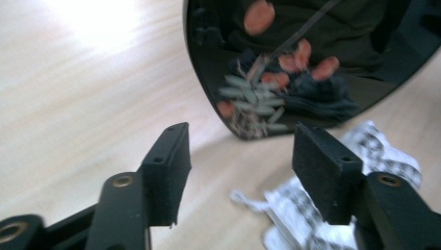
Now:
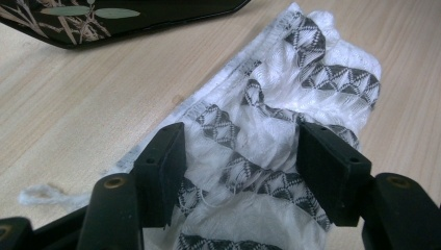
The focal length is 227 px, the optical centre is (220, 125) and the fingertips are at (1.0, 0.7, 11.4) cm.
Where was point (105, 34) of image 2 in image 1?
[264, 135]
